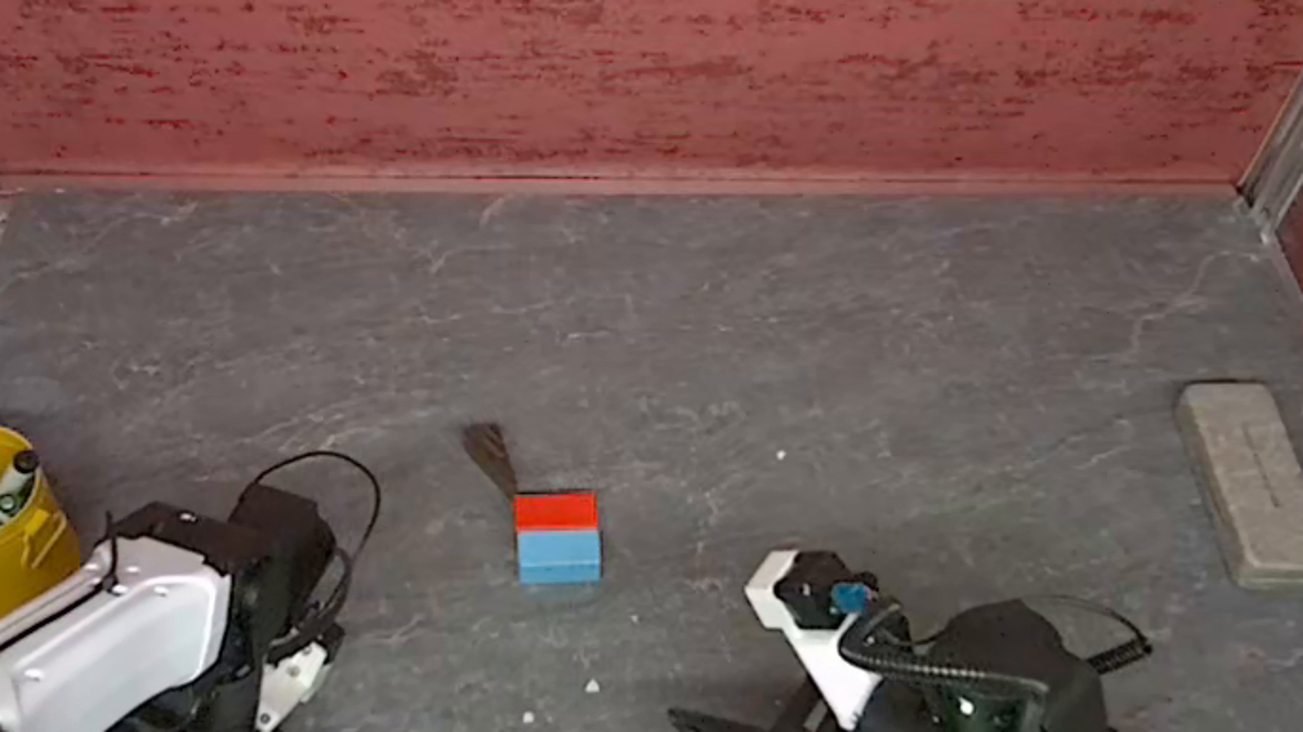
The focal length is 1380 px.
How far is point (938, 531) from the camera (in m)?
1.021
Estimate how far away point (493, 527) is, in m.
1.013
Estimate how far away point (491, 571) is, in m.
0.993
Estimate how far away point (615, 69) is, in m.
1.154
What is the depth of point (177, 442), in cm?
106.0
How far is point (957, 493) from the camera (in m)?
1.039
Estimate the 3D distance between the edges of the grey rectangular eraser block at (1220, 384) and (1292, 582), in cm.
16.1
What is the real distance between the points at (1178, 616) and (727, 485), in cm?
32.9
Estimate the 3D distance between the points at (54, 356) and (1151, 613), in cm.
85.9
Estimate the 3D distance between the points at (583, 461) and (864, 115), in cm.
40.5
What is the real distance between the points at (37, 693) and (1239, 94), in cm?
109.3
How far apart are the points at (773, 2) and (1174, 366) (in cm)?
44.0
